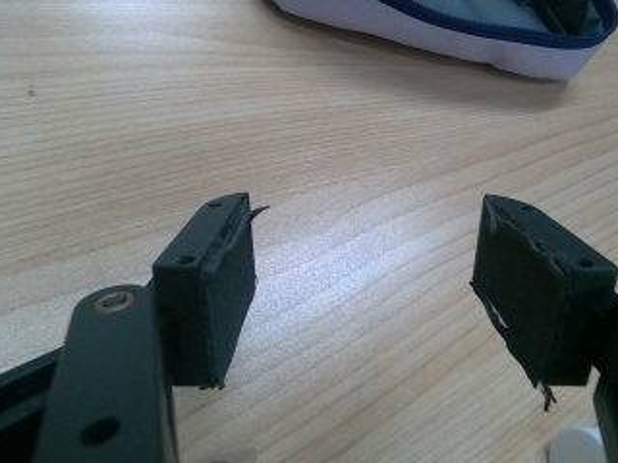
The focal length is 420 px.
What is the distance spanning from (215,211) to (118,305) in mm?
30

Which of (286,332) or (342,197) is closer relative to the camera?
(286,332)

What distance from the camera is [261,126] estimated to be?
175mm

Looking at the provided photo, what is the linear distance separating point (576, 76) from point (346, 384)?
28.0 cm

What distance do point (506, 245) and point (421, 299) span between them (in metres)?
0.07

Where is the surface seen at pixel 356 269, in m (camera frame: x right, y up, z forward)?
(0.018, -0.014, 0.153)

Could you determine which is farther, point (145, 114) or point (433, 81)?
point (433, 81)

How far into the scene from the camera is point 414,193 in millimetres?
179

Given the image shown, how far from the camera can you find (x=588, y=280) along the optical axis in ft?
0.23

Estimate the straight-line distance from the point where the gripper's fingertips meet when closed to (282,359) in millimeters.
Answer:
54

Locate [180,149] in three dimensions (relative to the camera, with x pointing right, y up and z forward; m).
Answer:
(-0.047, 0.030, 0.159)

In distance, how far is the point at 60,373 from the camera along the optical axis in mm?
60

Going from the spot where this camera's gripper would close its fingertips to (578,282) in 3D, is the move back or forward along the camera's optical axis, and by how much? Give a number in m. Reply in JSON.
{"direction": "back", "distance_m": 0.038}

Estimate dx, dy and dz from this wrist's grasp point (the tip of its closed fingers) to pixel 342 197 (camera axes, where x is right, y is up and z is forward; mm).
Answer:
(1, 9, 61)

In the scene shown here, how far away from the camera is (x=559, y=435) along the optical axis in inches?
5.29

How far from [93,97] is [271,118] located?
2.61 inches

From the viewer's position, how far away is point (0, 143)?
0.465 feet

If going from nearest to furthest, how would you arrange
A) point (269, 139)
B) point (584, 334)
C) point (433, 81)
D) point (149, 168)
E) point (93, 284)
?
point (584, 334), point (93, 284), point (149, 168), point (269, 139), point (433, 81)

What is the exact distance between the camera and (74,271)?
0.418 feet

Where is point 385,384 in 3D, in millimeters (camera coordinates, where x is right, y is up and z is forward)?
(25, -50, 134)

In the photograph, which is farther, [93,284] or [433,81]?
[433,81]

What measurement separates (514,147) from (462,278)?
0.10 meters

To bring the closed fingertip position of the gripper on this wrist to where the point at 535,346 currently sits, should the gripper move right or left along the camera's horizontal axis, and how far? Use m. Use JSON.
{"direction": "right", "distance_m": 0.032}

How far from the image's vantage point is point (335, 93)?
0.20 meters

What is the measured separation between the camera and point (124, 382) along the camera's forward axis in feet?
0.19

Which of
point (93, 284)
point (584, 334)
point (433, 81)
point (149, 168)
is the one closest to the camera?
point (584, 334)
